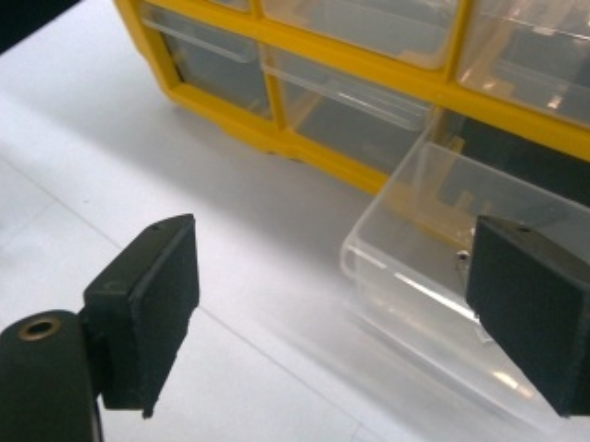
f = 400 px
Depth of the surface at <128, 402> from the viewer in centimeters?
About 7.1 cm.
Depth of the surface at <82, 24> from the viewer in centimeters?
About 48.7 cm.
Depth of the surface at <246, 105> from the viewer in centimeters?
About 33.3 cm.
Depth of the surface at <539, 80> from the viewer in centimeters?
About 17.3 cm.
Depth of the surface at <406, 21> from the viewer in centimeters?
About 18.6 cm.
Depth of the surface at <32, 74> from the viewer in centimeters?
About 44.6 cm.
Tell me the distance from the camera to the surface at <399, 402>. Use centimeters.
About 23.3 cm.
